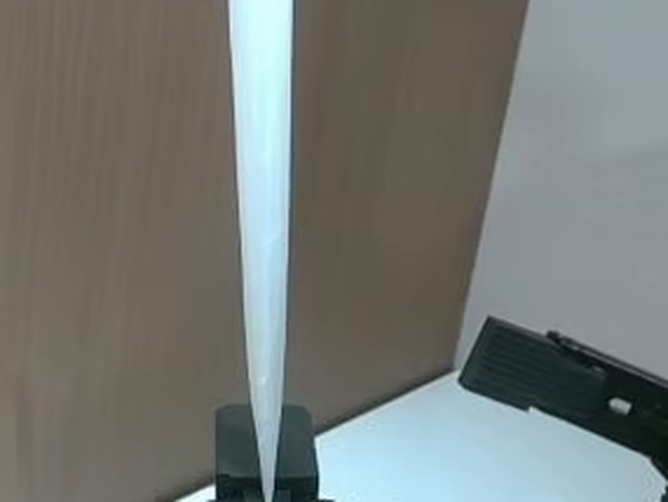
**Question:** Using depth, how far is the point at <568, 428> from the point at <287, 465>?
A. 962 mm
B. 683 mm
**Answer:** B

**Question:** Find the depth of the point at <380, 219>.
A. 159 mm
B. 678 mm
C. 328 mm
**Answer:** B

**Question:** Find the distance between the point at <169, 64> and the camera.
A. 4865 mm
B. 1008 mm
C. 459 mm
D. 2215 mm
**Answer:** C

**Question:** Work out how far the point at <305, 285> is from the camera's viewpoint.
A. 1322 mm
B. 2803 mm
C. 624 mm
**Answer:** C

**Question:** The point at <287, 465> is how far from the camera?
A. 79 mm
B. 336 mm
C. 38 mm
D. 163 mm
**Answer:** D

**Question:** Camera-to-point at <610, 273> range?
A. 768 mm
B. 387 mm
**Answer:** A

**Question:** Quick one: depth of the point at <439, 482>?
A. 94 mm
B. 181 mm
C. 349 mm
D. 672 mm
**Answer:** D

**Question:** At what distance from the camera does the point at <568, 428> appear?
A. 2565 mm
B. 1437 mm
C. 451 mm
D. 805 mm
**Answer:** D

